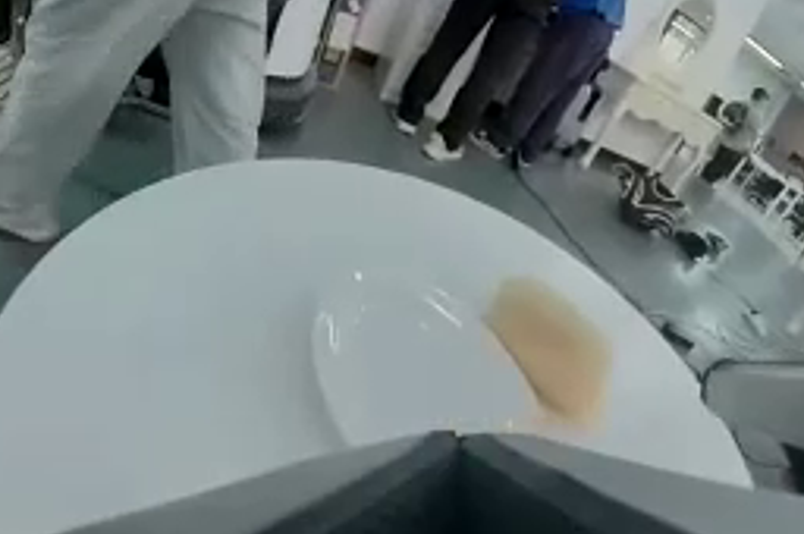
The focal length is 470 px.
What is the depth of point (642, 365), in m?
0.390
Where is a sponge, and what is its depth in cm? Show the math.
Pixel: (551, 350)
Edge pixels: (509, 277), (600, 413)
Apparent span = √((600 - 509)² + (413 - 277)²) = 164 px
Real span ≈ 11.0 cm
Distance = focal length · real span / apparent span = 470 · 11.0 / 164 = 31.5 cm
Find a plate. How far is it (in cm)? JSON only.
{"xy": [400, 350], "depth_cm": 29.2}
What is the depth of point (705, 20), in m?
3.193
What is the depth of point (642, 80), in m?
2.996
